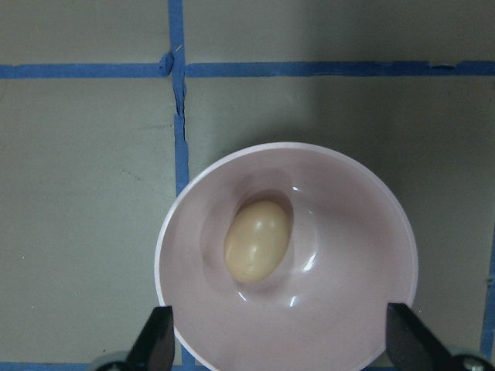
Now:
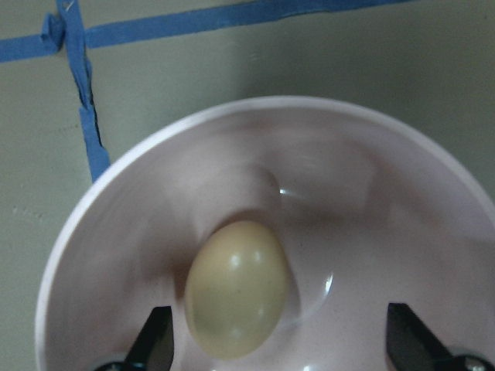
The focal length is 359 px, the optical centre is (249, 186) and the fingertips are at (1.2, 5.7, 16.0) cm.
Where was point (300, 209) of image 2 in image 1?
[304, 201]
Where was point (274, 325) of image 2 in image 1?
[275, 267]
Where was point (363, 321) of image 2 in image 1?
[332, 279]
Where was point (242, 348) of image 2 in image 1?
[255, 278]
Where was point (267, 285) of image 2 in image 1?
[275, 241]
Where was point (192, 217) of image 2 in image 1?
[237, 195]
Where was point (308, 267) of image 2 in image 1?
[303, 239]
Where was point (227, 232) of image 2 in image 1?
[257, 206]
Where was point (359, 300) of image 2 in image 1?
[332, 265]
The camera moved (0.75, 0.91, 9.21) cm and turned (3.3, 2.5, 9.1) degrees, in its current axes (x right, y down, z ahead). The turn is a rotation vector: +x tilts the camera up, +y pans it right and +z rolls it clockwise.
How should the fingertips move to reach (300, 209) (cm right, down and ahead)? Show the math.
Match in image 1: (304, 201)
Lens distortion: small
Without the rotation = (304, 201) rotated by (-3.3, -2.5, -9.1) degrees = (292, 214)
Parallax in x = 292 - 300 = -8 px, too small to triangulate
Depth by eye: about 16.6 cm
Right of the camera = (x - centre x) * depth / focal length = (300 - 249) * 16.6 / 359 = 2.4 cm
Down from the camera = (y - centre y) * depth / focal length = (209 - 186) * 16.6 / 359 = 1.1 cm
From the fingertips = (right, down, depth) - fingertips = (2.4, 1.1, 16.6) - (1.2, 5.7, 16.0) = (1.2, -4.6, 0.6) cm
If I closed now, would that point be between the fingertips? no
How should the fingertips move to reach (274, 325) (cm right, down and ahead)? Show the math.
Match in image 1: (275, 267)
Lens distortion: small
Without the rotation = (275, 267) rotated by (-3.3, -2.5, -9.1) degrees = (274, 285)
Parallax in y = 285 - 325 = -40 px
Pixels from centre = 285 - 186 = 99 px
Depth = (focal length * move down - pixels from centre * move ahead) / parallax = (359 * 0.91 - 99 * 9.21) / (-40) = (326.69 - 911.79) / (-40) = -585.1 / (-40) = 14.6 cm
Right of the camera = (x - centre x) * depth / focal length = (274 - 249) * 14.6 / 359 = 1.0 cm
Down from the camera = (y - centre y) * depth / focal length = (325 - 186) * 14.6 / 359 = 5.7 cm
From the fingertips = (right, down, depth) - fingertips = (1.0, 5.7, 14.6) - (1.2, 5.7, 16.0) = (-0.2, 0.0, -1.4) cm
If I closed now, would that point be between the fingertips? yes
